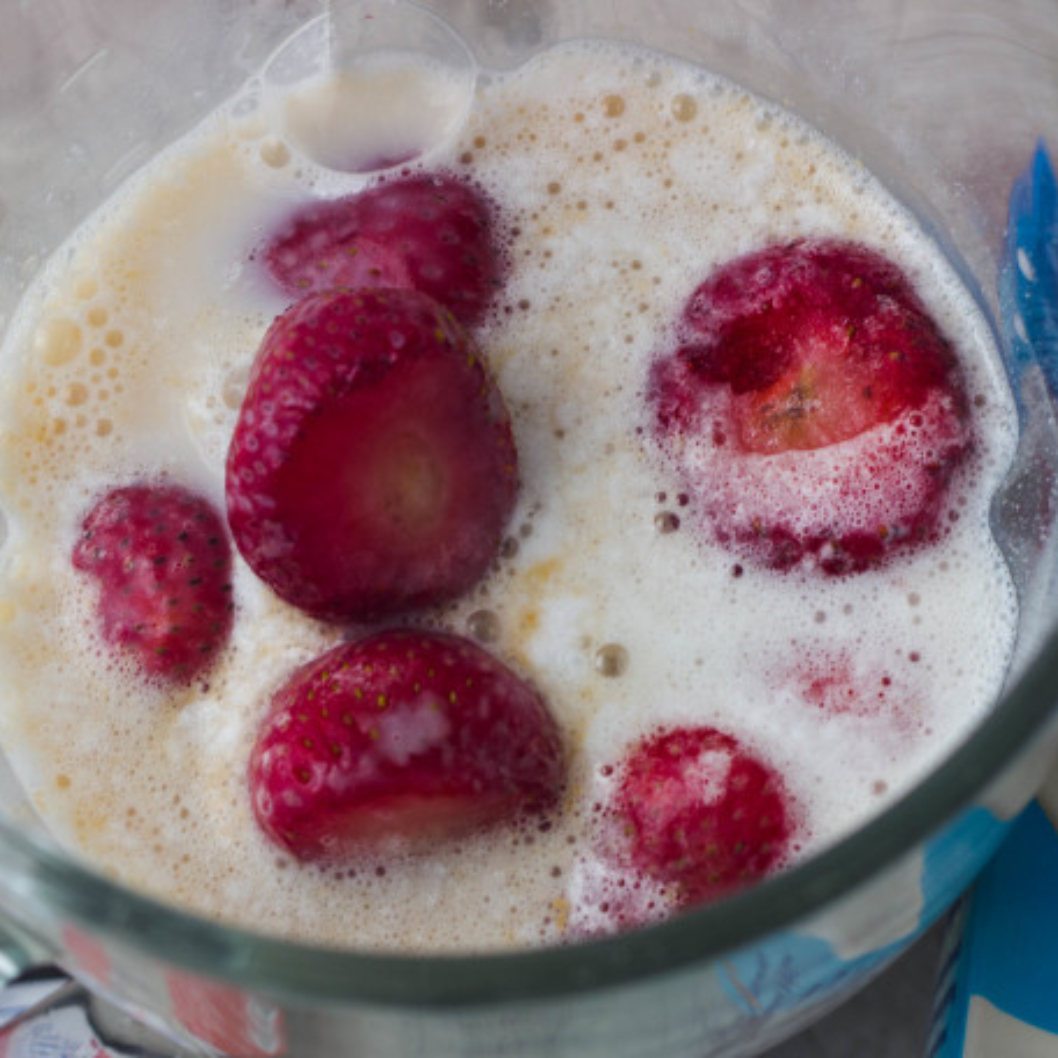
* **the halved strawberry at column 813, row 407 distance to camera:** 29.0 cm
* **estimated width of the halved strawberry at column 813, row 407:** 3.0 cm
